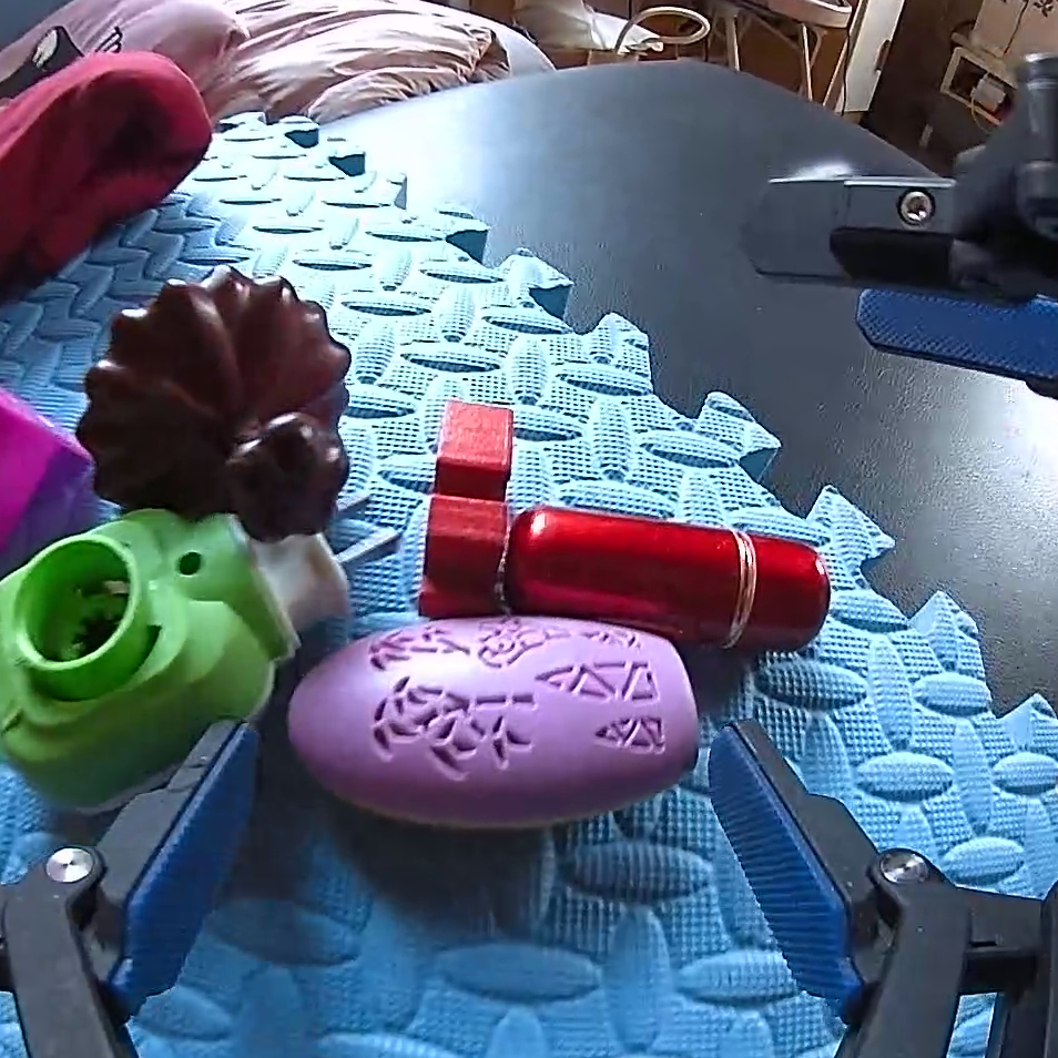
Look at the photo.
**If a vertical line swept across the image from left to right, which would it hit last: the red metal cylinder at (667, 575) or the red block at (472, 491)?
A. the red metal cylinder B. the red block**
A

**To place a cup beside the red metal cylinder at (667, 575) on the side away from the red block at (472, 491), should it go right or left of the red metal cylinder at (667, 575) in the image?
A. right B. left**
A

